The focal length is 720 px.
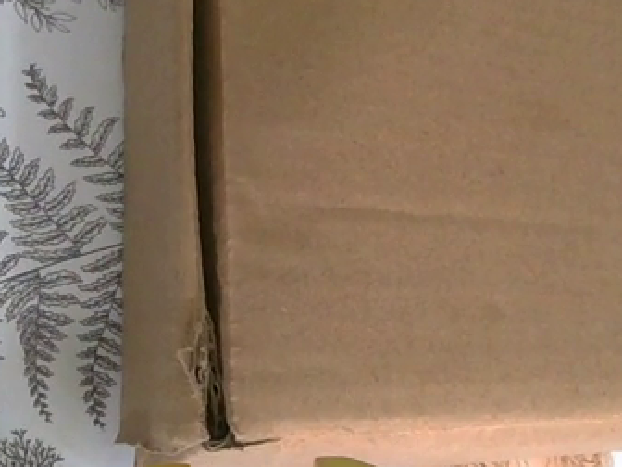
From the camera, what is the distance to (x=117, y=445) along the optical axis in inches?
6.68

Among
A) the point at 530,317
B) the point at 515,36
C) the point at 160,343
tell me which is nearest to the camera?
the point at 160,343

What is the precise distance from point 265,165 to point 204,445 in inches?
2.11

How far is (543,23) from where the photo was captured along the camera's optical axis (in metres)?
0.186

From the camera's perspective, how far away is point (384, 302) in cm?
14.4

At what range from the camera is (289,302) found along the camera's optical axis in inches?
5.33

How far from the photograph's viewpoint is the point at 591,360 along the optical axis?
6.44 inches

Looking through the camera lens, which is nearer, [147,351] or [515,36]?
[147,351]

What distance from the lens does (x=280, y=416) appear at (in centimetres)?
12.9

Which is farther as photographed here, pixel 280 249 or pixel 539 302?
pixel 539 302

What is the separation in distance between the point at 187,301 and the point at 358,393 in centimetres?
3.6

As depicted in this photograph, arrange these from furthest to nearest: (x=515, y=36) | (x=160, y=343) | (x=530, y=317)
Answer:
1. (x=515, y=36)
2. (x=530, y=317)
3. (x=160, y=343)

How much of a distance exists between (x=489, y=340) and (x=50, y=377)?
0.328 ft

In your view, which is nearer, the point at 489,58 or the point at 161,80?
the point at 161,80

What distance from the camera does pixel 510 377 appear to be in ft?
0.501

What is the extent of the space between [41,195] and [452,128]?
100 mm

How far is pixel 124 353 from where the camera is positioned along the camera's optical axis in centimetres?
16.1

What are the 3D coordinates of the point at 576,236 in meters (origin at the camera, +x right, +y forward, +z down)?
(0.060, 0.171, 0.001)

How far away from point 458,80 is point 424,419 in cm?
7.6

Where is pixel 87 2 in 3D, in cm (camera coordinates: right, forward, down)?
(-6.1, 19.2, -6.3)

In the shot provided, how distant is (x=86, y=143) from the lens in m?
0.183

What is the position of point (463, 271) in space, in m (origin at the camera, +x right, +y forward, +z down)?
(0.032, 0.155, 0.008)

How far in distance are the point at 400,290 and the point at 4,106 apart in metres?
0.109
